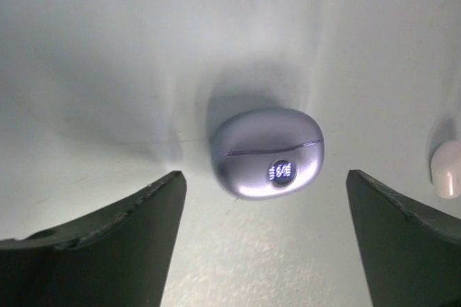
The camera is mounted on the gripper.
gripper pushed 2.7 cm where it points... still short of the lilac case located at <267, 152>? No
